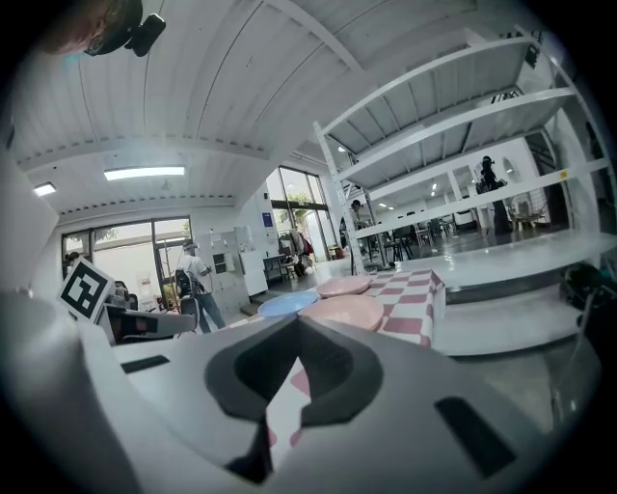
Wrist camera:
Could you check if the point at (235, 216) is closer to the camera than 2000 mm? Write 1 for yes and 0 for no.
0
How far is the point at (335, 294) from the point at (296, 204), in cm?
551.2 cm
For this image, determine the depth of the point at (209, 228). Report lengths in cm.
319.1 cm
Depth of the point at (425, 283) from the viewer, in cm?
42.4 cm
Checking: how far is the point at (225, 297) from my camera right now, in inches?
111.3 in
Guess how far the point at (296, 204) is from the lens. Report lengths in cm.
570.6 cm
